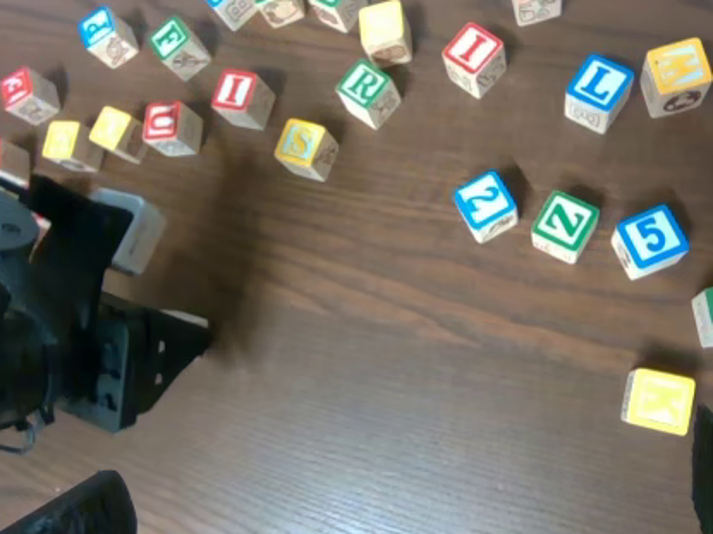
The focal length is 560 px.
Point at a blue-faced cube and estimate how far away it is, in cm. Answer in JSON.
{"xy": [650, 241], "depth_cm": 31.2}
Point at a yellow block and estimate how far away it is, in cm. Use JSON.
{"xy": [677, 60], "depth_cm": 32.7}
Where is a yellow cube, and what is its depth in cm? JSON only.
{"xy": [658, 402], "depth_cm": 29.8}
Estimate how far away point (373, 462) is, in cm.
36.2
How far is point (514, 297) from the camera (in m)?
0.357
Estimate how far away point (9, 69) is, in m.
0.515
